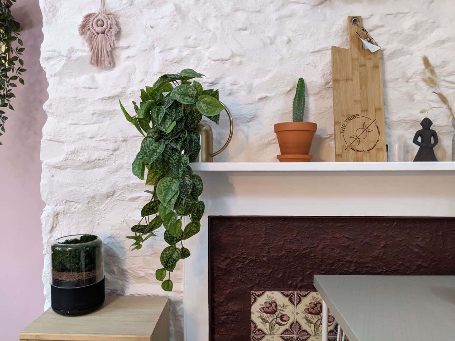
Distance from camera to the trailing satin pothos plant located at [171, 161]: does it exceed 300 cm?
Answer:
no
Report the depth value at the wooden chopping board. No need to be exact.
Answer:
150 cm from the camera.
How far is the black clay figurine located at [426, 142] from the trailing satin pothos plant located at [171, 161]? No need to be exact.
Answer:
That's roughly 84 cm.
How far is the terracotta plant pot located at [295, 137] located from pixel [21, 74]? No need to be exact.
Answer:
Looks like 122 cm.
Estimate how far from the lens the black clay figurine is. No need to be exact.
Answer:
Looks like 145 cm.
